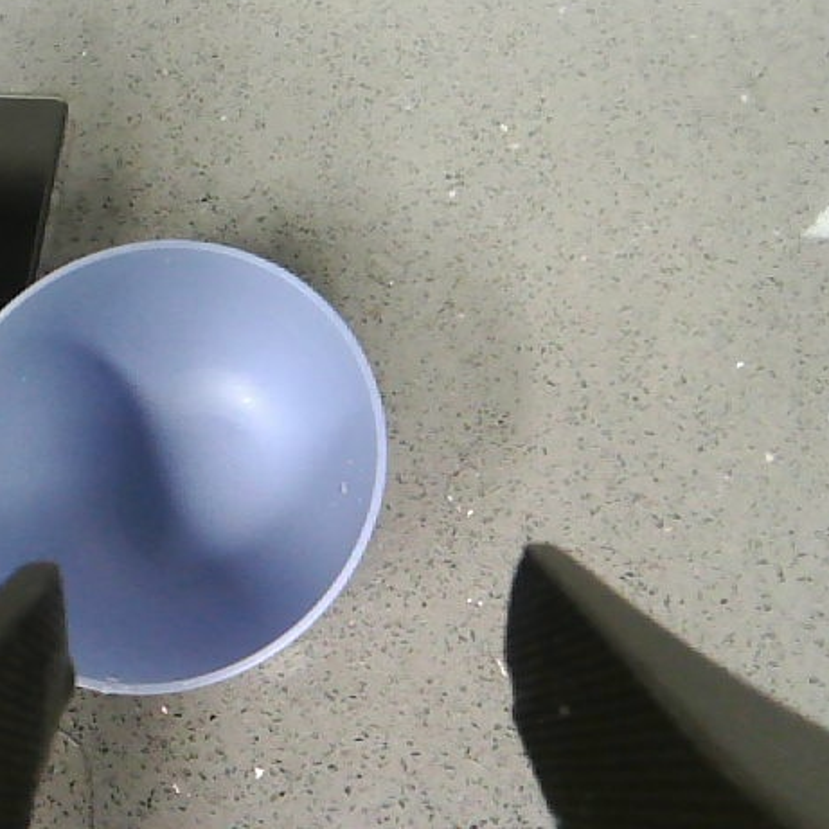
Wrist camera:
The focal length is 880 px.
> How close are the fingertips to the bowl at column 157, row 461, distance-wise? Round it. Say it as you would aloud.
twenty-three centimetres
